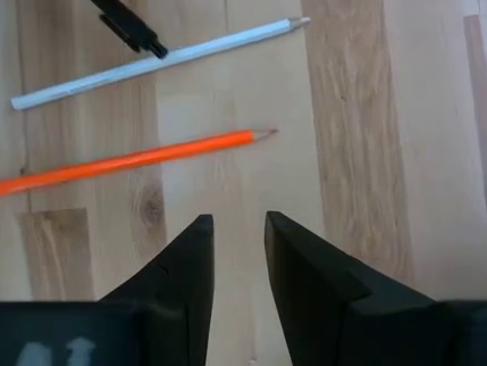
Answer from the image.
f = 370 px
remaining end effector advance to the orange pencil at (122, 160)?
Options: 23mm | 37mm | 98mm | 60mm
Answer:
98mm
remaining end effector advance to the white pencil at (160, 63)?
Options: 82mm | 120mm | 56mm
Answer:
120mm
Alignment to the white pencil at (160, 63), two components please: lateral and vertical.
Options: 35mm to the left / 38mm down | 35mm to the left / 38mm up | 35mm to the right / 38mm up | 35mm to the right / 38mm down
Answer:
35mm to the left / 38mm up
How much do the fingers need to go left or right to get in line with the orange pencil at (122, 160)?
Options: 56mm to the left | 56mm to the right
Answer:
56mm to the left
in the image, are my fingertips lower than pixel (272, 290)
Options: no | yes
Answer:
no
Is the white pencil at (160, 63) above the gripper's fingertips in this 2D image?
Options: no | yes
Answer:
yes
